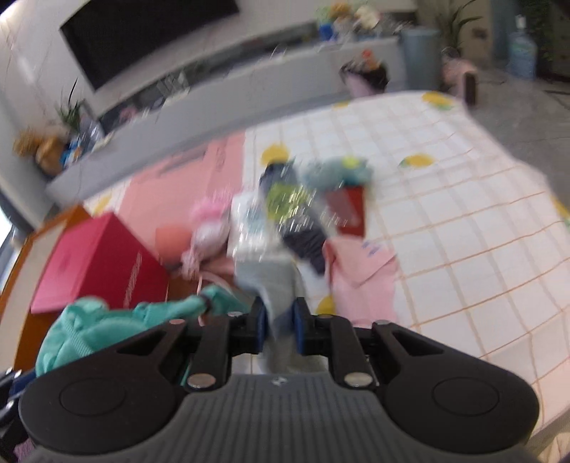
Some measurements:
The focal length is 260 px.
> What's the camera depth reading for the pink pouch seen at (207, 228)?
30.0 cm
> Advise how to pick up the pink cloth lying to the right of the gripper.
Pinch a raised fold and lift gently.
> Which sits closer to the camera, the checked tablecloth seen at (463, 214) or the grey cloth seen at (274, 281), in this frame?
the grey cloth
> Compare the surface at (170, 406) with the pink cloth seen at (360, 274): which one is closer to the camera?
the surface at (170, 406)
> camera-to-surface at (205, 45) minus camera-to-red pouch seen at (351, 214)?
108.4 cm
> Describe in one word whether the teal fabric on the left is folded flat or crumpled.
Crumpled
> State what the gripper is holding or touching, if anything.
The gripper appears to have a pale, whitish piece of fabric between its black fingers.
